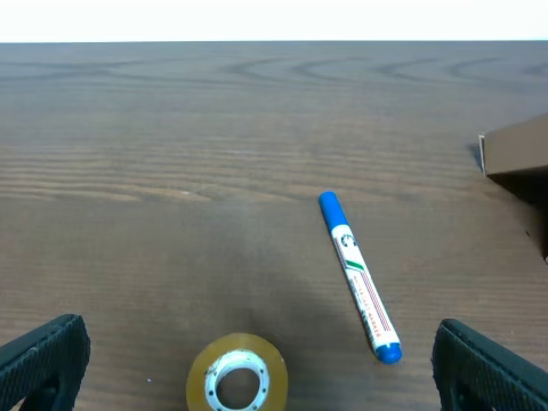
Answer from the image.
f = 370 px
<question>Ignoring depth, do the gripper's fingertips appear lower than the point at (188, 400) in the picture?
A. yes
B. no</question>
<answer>B.</answer>
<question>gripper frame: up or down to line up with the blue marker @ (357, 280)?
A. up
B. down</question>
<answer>B.</answer>
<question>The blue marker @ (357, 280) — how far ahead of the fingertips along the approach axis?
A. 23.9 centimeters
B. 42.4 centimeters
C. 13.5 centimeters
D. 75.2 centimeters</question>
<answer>C.</answer>
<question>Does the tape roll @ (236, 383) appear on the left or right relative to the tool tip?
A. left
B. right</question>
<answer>A.</answer>
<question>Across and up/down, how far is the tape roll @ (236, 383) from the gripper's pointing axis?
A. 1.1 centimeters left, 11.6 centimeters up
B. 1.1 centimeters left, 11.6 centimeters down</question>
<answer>B.</answer>
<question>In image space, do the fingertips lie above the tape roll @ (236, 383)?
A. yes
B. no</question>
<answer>A.</answer>
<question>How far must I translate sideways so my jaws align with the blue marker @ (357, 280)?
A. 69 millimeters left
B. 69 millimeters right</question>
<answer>B.</answer>
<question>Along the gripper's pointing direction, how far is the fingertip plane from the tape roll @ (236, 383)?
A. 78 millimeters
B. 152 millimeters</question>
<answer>A.</answer>
